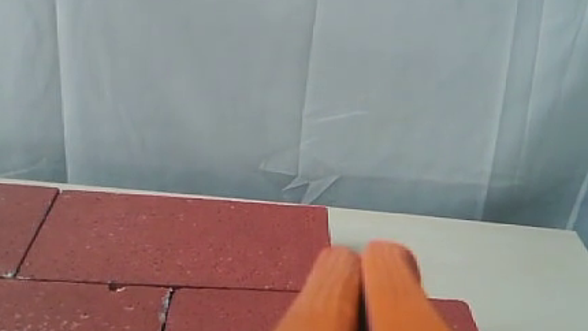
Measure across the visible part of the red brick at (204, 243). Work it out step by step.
Real size ≈ 22.3 cm
Edges: (38, 233), (318, 251)
Size in pixels = √((318 - 38)² + (251 - 233)²) = 281 px
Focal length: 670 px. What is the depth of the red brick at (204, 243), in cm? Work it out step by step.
Depth = focal length · real size / size in pixels = 670 · 22.3 / 281 = 53.2 cm
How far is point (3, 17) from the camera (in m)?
0.658
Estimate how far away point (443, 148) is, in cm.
75.7
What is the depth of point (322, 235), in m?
0.596
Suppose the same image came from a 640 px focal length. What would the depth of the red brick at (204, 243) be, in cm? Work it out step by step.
Depth = focal length · real size / size in pixels = 640 · 22.3 / 281 = 50.8 cm
